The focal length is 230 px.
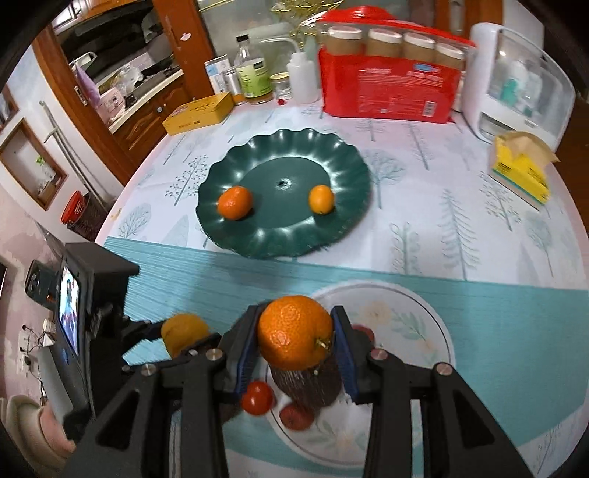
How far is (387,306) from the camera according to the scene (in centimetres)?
21.5

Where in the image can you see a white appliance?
(515, 81)

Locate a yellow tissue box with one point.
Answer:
[519, 169]

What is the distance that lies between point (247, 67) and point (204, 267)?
0.457 meters

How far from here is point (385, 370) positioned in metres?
0.065

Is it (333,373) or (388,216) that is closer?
(333,373)

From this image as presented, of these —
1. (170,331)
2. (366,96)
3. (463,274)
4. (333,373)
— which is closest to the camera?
(333,373)

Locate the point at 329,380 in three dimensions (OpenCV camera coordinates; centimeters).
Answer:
(2.7, 9.9, 15.4)

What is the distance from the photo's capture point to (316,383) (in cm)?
15.2

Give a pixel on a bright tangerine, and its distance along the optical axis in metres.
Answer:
[295,331], 0.098 metres

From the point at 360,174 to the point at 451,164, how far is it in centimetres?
18.6

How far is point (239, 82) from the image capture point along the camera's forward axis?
438mm

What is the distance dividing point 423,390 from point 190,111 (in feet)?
2.102

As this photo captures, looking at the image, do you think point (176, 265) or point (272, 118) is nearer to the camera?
point (176, 265)

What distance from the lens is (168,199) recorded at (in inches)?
13.83

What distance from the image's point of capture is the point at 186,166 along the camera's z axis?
39.1 centimetres

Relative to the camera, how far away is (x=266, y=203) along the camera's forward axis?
11.66 inches

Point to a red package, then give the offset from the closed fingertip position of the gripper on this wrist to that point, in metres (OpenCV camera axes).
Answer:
(387, 92), offset (0.166, -0.329, 0.178)

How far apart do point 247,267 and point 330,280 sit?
0.318 ft

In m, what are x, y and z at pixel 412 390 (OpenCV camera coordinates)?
(0.042, 0.049, 0.062)

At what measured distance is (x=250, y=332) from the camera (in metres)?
0.094
